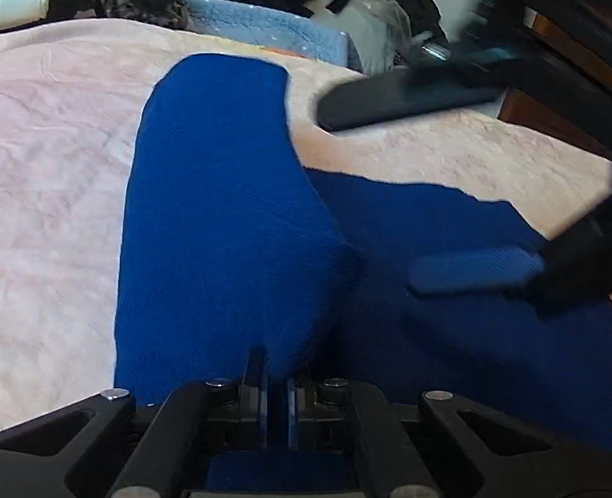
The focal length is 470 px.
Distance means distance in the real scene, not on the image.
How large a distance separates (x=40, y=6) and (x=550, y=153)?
673 millimetres

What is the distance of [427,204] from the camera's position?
34.3 centimetres

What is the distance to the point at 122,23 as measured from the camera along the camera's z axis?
20.35 inches

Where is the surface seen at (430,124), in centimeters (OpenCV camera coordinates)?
(14.1, -13.8, 51.0)

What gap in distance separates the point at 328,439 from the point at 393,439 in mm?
26

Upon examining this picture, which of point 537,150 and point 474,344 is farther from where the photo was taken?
point 537,150

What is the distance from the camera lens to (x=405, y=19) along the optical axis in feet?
5.453

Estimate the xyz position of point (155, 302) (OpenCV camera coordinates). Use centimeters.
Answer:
(-5.4, 2.0, 16.6)

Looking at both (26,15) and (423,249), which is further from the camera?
(26,15)

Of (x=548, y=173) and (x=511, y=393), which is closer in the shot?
(x=511, y=393)

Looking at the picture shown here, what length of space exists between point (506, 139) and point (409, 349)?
43.3cm

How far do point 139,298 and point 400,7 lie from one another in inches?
70.50

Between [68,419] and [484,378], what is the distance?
196 millimetres

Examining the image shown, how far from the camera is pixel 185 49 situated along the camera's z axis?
0.520 meters

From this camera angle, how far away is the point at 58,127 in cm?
31.1

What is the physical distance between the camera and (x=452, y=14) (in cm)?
194.7

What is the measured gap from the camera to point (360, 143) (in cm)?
41.3

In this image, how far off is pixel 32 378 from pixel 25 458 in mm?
122

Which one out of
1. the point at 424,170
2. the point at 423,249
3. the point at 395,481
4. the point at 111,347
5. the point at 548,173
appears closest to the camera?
the point at 395,481

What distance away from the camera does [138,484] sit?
0.202 feet

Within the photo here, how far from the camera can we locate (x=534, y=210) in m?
0.410

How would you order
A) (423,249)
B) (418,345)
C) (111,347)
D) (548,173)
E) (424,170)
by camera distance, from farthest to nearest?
1. (548,173)
2. (424,170)
3. (423,249)
4. (418,345)
5. (111,347)

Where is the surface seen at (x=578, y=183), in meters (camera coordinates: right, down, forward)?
(0.335, -0.079, 0.512)
